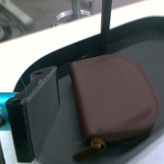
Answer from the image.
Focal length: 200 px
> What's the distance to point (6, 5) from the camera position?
About 1615 mm.
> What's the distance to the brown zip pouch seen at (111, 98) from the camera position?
About 200 mm.
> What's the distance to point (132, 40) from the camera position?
About 309 mm.
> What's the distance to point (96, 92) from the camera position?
About 205 mm.
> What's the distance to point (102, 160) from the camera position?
About 185 mm.
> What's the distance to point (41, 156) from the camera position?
About 174 mm.
